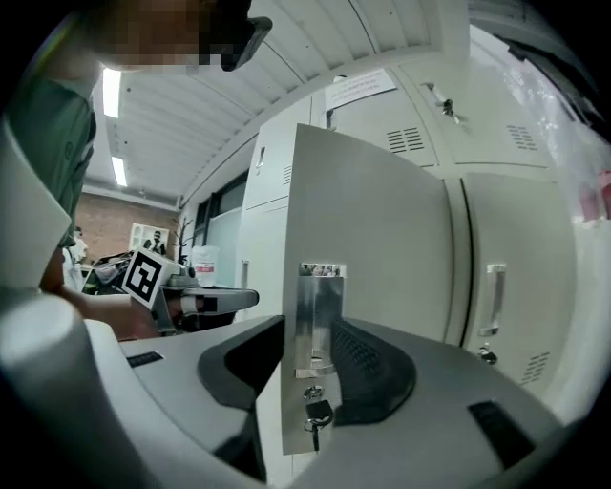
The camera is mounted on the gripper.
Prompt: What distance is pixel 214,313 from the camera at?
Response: 0.162 m.

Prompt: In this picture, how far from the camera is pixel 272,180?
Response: 0.427 m.

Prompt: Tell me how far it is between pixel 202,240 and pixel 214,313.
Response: 3.044 m.

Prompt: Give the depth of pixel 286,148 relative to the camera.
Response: 0.414 m.

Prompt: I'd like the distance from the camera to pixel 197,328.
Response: 0.166 m.

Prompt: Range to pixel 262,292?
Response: 0.387 m.

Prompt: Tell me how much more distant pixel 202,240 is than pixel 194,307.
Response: 2.362 m.

